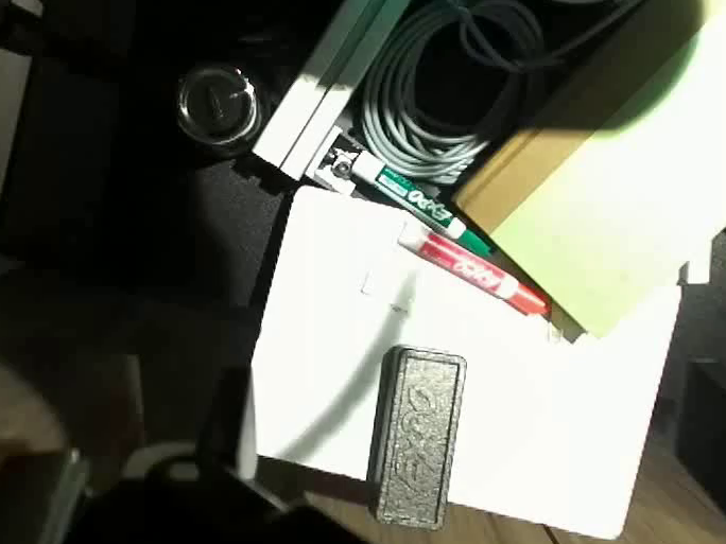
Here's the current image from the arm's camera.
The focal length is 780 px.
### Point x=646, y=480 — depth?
137.8 centimetres

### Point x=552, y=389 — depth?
58.9 centimetres

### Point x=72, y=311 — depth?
135.7 centimetres

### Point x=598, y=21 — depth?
58.4 centimetres

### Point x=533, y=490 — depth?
59.1 centimetres

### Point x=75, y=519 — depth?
10.1 centimetres

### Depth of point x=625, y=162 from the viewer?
55.1 centimetres

